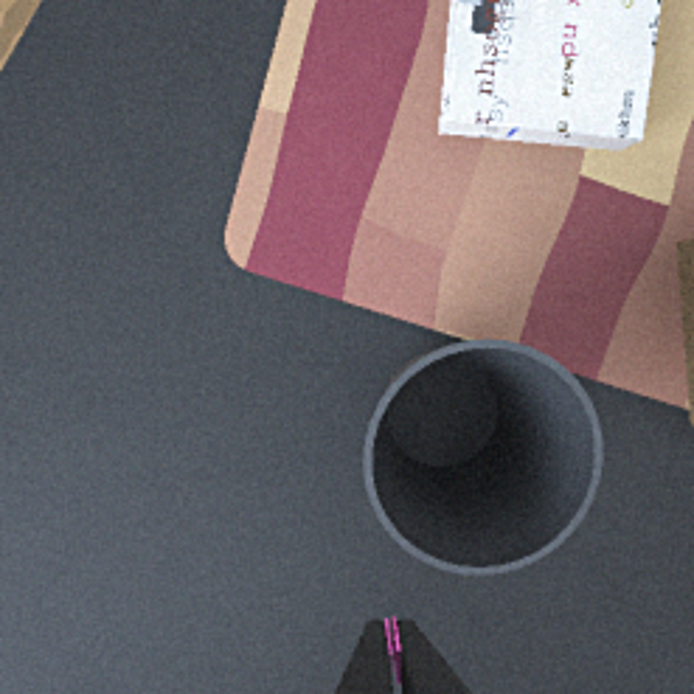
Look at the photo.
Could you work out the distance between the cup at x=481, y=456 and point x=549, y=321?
74 mm

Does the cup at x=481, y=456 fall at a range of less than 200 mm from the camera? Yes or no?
no

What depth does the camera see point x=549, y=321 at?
354 mm

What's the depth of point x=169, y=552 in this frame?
361 mm

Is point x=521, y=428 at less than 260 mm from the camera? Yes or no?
no

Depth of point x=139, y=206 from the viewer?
349 mm

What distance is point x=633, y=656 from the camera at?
369 mm

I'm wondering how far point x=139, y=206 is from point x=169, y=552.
169 mm

